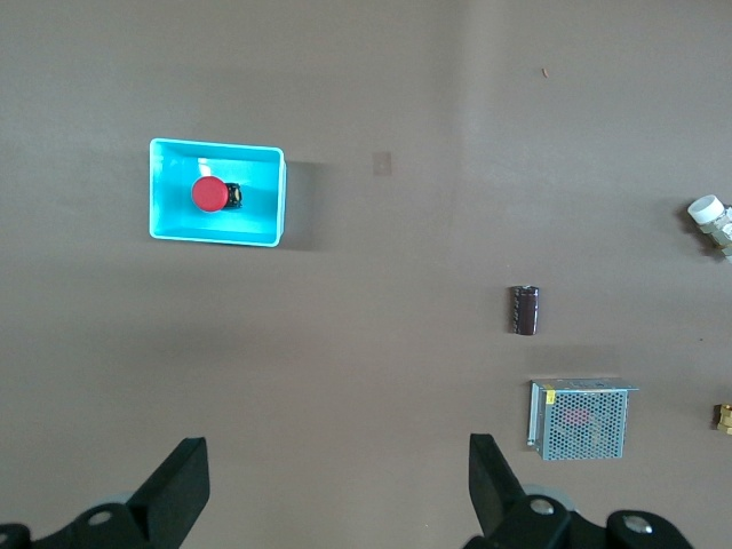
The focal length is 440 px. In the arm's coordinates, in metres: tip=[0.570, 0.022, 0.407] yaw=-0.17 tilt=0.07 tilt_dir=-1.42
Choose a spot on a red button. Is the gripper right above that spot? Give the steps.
Red button: at (209, 189)
Spot straight below the gripper: (354, 277)
Gap right in the image: about -0.152 m
Gap up in the image: about 0.112 m
Image right, in the arm's axes = (cos(yaw), sin(yaw)) = (cos(-0.17), sin(-0.17)) = (0.986, -0.169)
Image up, in the arm's axes = (-sin(yaw), cos(yaw)) = (0.169, 0.986)
Move = gap right * image right + gap up * image up = -0.152 * (0.986, -0.169) + 0.112 * (0.169, 0.986) = (-0.131, 0.136) m
Target = tip + move = (0.570, 0.022) + (-0.131, 0.136) = (0.439, 0.158) m
Length of the move = sqrt((-0.131)^2 + 0.136^2) = 0.189 m
Lined up (within 0.02 m)? 0.189 >= 0.02, so no
